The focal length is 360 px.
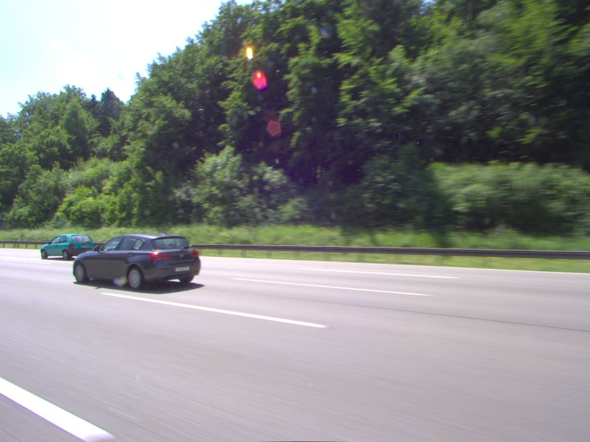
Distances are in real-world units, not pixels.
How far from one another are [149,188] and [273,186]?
13.6 meters

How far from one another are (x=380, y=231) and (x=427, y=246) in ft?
12.6

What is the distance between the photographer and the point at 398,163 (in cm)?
2766

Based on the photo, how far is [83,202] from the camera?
44.0 m

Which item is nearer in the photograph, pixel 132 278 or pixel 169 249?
pixel 169 249

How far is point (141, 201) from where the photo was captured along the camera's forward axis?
127ft

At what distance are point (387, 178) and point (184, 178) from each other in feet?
78.8

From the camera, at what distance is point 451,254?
16.3 m

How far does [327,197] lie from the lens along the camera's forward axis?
26846 mm

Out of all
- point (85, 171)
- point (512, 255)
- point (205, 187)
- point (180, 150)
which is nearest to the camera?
point (512, 255)

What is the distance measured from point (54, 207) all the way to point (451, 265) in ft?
168

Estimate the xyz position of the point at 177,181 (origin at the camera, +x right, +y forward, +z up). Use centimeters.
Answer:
(-1201, 3749, 395)

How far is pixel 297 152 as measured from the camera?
30.9 meters

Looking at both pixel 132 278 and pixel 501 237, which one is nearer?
pixel 132 278

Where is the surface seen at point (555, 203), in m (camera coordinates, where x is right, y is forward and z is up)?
(13.72, 18.86, 0.90)

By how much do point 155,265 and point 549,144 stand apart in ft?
89.7

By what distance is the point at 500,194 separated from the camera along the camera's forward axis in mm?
19964

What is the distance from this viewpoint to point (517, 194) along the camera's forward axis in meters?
19.6

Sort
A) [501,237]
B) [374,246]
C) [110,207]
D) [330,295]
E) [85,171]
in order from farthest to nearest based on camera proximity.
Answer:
[85,171], [110,207], [374,246], [501,237], [330,295]

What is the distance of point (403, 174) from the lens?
78.9 ft

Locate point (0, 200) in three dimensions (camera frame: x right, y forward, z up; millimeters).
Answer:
(-44558, 55823, 2982)

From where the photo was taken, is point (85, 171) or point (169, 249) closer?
point (169, 249)

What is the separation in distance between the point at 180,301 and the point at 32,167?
6780cm
